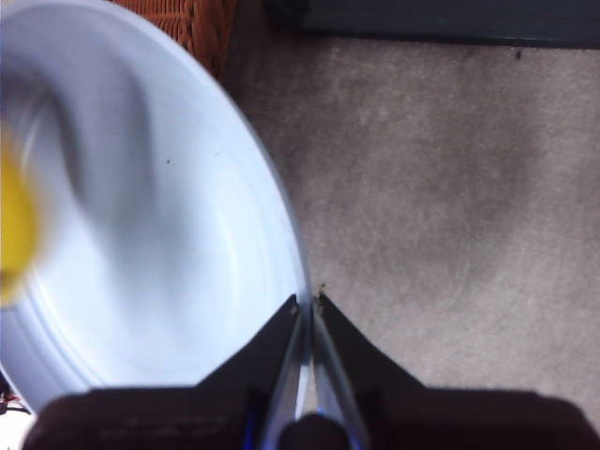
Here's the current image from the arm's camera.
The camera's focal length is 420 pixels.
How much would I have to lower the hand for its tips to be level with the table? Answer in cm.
The drop is 12.9 cm.
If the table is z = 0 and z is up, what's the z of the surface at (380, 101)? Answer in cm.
Its height is 0.0 cm.
